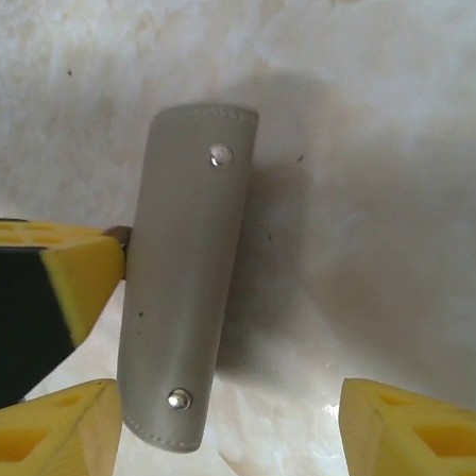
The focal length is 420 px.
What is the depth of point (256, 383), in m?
0.159
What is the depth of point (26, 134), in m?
0.353
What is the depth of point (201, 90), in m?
0.201
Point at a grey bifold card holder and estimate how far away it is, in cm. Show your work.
Position in the image: (201, 143)
Endpoints: (147, 441), (208, 104)
Apparent size = √((208 − 147)² + (441 − 104)²) = 342 px
Actual size ≈ 10.0 cm
Distance from the camera = focal length × actual size / apparent size = 420 × 10.0 / 342 = 12.3 cm
